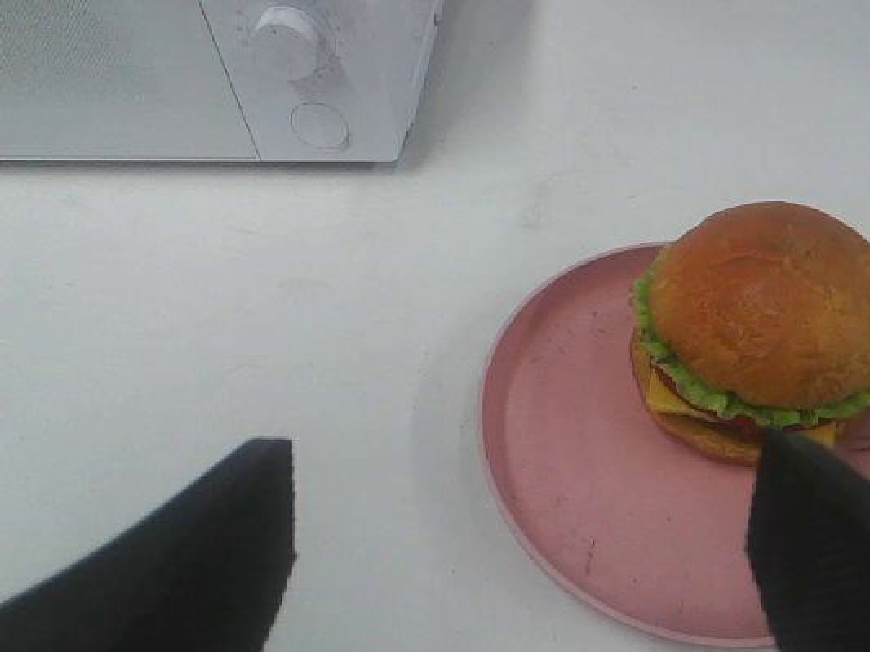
Test: the round button at (317,125) width greater than 3 inches? True or false?
Answer:
False
Tell me which of the round button at (317,125) and the burger at (771,309) is more distant from the lens. Answer in a sentence.
Answer:
That would be the round button.
